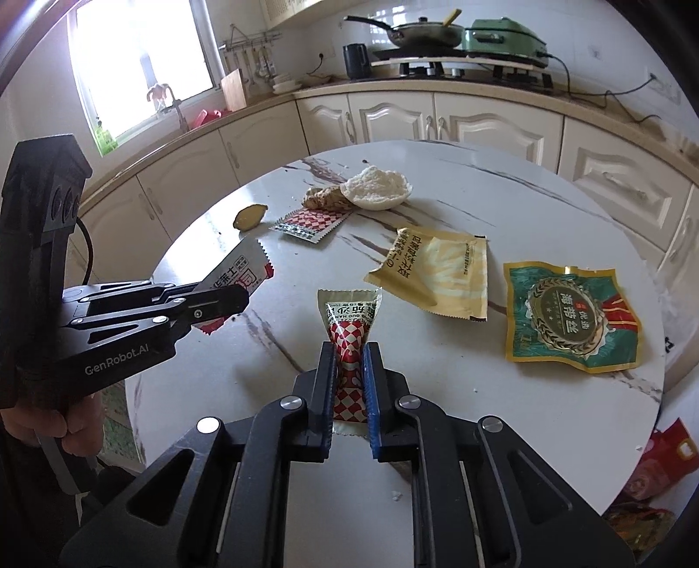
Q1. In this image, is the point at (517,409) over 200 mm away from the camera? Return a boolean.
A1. False

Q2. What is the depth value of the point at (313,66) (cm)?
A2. 148.4 cm.

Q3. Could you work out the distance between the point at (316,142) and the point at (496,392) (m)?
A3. 1.363 m.

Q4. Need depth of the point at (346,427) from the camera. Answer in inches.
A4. 3.8 in.

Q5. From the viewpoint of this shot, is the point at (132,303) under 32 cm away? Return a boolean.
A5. True

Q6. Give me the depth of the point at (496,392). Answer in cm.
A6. 12.2 cm.

